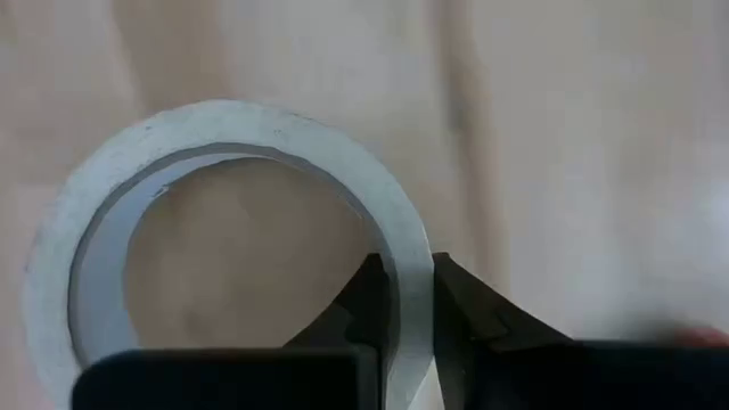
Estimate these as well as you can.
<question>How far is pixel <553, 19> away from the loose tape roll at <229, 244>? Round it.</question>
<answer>12 cm</answer>
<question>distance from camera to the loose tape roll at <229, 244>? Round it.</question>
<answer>11 cm</answer>
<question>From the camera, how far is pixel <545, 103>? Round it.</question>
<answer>11 cm</answer>
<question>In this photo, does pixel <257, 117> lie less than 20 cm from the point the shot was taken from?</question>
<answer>Yes</answer>
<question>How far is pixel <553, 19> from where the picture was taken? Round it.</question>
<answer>11 cm</answer>
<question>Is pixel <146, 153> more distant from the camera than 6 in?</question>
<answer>No</answer>
